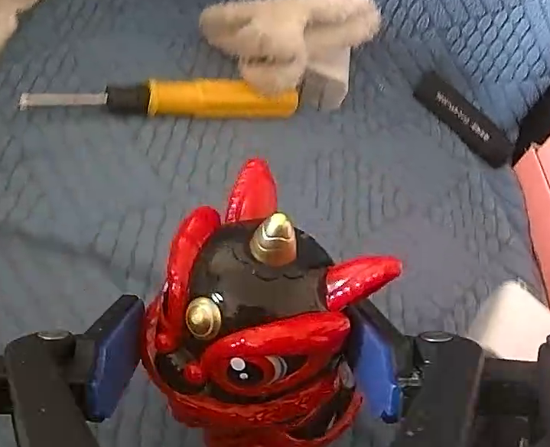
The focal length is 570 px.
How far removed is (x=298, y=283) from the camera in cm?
12.8

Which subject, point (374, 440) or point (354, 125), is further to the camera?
point (354, 125)

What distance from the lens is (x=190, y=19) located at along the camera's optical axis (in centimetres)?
37.0

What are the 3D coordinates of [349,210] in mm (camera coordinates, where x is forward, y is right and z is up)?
(324, 42, 7)

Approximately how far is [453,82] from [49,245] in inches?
12.07

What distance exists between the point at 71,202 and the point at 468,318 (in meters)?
0.220

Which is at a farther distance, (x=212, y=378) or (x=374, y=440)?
(x=374, y=440)

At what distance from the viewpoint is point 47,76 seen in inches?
11.71

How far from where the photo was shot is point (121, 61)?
0.324 meters

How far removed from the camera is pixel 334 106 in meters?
0.366

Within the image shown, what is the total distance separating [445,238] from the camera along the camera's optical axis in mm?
340

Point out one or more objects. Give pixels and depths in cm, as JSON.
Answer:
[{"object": "yellow-handled screwdriver", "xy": [201, 98], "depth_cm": 31.3}, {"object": "blue chair seat", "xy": [63, 200], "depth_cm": 26.0}]

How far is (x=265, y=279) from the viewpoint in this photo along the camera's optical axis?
0.414 feet

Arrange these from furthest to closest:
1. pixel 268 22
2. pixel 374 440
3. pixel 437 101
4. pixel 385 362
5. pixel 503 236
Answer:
pixel 437 101, pixel 503 236, pixel 268 22, pixel 374 440, pixel 385 362

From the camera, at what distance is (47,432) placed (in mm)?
70

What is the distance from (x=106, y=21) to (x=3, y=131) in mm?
113

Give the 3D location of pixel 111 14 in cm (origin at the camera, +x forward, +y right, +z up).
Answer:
(34.3, -10.5, 13.3)

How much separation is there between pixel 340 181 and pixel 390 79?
0.113 m
